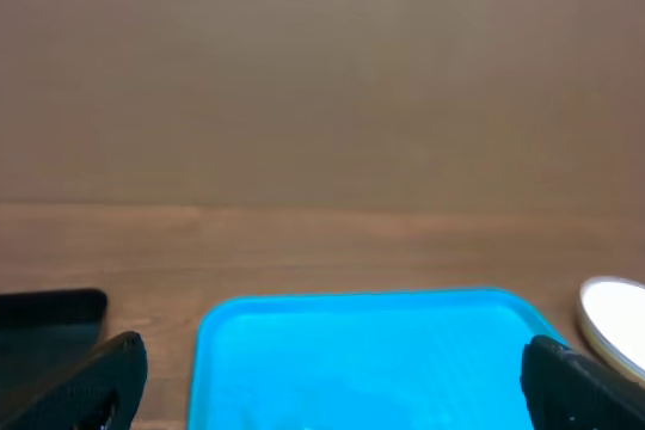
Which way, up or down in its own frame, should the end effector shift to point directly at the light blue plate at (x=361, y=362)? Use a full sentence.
For pointing at the light blue plate at (x=361, y=362), the required vertical shift in the tool frame is down.
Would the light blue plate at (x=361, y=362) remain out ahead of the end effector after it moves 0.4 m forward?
no
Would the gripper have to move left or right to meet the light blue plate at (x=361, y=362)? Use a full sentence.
For alignment with the light blue plate at (x=361, y=362), the direction of travel is right.
